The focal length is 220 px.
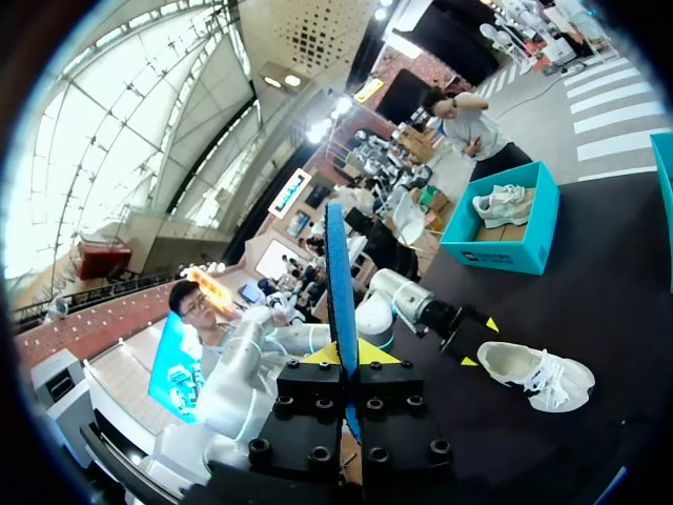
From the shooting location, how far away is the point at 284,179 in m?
6.43

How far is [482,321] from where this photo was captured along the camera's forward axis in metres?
0.44

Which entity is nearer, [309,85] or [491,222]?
[491,222]

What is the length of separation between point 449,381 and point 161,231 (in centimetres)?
610.6

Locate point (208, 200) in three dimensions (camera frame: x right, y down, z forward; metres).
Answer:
(-4.095, -1.676, 5.255)

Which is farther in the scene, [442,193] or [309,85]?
[309,85]

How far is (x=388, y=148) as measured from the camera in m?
4.03

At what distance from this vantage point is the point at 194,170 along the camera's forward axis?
4173mm

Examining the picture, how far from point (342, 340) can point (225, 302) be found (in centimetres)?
538.4

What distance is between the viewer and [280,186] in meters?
6.50

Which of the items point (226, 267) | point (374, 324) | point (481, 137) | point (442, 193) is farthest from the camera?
point (226, 267)

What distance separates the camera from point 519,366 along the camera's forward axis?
1.067 ft

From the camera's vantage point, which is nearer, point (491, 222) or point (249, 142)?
point (491, 222)

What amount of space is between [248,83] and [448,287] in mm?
6306

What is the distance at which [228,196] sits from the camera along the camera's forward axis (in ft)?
19.18

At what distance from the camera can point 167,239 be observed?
13.731 ft

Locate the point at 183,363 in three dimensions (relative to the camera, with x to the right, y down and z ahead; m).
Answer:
(-1.142, 0.713, 1.057)

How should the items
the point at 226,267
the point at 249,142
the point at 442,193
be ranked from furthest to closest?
the point at 226,267, the point at 249,142, the point at 442,193

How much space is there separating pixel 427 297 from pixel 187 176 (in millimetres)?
5897

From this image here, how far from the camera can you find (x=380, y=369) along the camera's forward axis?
0.08m

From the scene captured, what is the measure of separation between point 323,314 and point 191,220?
196.39 inches

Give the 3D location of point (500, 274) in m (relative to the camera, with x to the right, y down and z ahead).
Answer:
(0.461, 0.047, 0.574)

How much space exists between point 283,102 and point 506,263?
664.2 centimetres
